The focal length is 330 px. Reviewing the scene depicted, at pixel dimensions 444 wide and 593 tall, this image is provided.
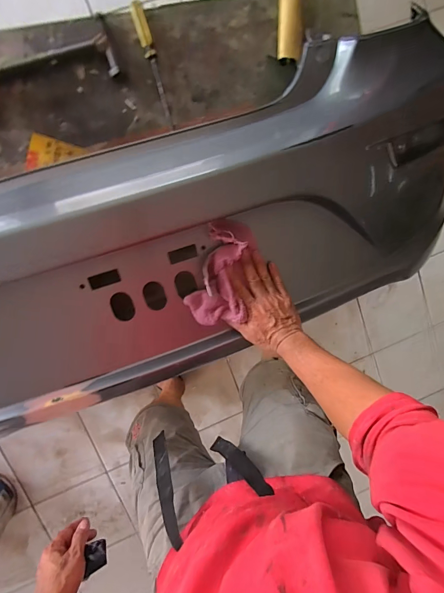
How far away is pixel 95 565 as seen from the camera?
0.531 metres

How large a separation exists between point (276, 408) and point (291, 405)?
3.1cm

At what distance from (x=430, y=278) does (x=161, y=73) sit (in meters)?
1.310

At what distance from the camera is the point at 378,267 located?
2.705 feet

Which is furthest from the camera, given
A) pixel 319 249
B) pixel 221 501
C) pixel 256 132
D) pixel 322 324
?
pixel 322 324

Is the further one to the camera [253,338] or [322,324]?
[322,324]

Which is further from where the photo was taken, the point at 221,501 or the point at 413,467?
the point at 221,501

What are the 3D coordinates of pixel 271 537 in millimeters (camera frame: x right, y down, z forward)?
(46, 223, 297)

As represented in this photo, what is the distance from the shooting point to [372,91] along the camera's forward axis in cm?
60.1

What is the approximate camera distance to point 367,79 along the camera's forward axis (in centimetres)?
59.9

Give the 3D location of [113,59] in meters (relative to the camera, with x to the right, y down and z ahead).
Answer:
(-0.184, -0.398, 0.554)

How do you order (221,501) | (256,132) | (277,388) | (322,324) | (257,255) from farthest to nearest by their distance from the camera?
(322,324) > (277,388) > (256,132) > (257,255) > (221,501)

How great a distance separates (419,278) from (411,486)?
1.323 metres

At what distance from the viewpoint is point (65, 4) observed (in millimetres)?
1070

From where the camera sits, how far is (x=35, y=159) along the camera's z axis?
1.835 feet

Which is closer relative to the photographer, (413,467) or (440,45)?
(413,467)

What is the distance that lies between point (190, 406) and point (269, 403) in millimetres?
660

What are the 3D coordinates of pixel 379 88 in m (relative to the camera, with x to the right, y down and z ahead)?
(0.283, -0.372, 0.599)

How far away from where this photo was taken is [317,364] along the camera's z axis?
1.552ft

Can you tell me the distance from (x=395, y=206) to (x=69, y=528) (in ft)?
3.192

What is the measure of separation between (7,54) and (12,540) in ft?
5.022

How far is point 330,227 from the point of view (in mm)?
888

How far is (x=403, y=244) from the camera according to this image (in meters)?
0.801
